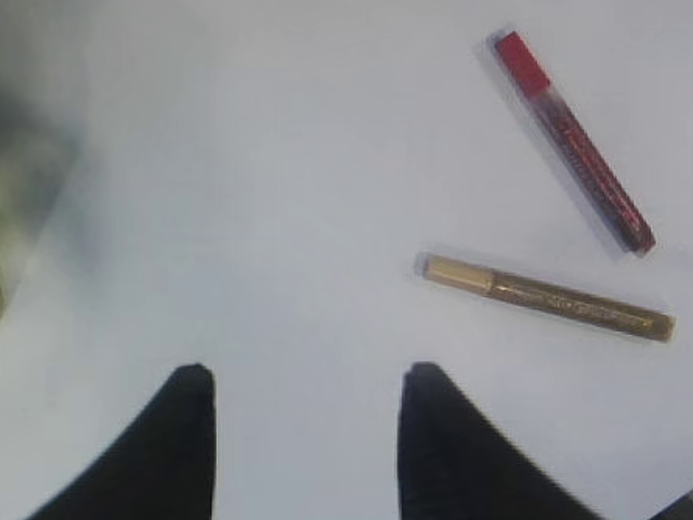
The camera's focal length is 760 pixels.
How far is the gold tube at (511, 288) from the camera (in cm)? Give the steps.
Real span ≈ 12.8 cm
Edge pixels: (424, 266), (672, 330)
Apparent span = √((672 - 424)² + (330 - 266)²) = 256 px
Depth = focal length × real span / apparent span = 760 × 12.8 / 256 = 38.0 cm
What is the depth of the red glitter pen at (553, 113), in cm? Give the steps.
Real span ≈ 13.0 cm
Edge pixels: (501, 35), (645, 251)
Apparent span = √((645 - 501)² + (251 - 35)²) = 260 px
Depth = focal length × real span / apparent span = 760 × 13.0 / 260 = 38.0 cm
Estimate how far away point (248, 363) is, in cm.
37.7
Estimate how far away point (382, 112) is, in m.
0.39
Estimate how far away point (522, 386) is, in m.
0.39
